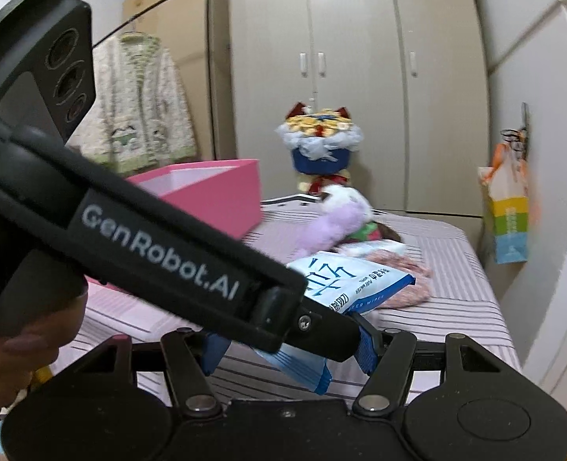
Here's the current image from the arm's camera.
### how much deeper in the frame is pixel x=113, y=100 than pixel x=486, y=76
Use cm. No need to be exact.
Roughly 14 cm

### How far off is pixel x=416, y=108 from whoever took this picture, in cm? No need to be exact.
Roughly 95 cm

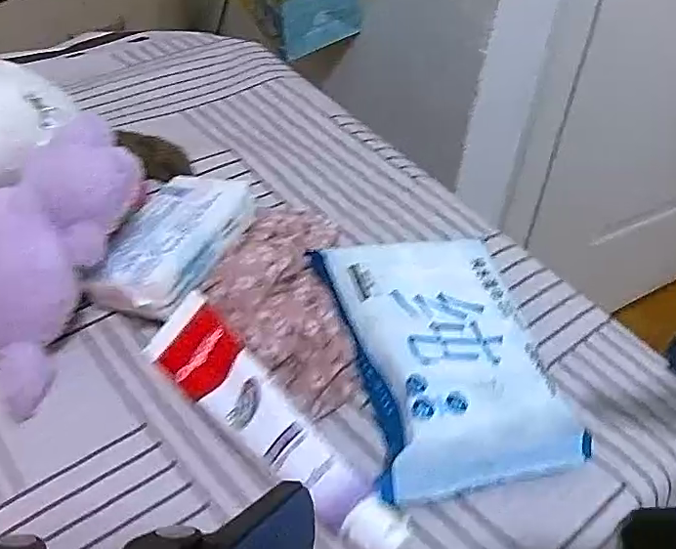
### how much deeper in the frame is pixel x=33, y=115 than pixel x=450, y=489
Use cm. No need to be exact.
Roughly 6 cm

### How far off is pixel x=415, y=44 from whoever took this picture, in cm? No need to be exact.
Roughly 77 cm

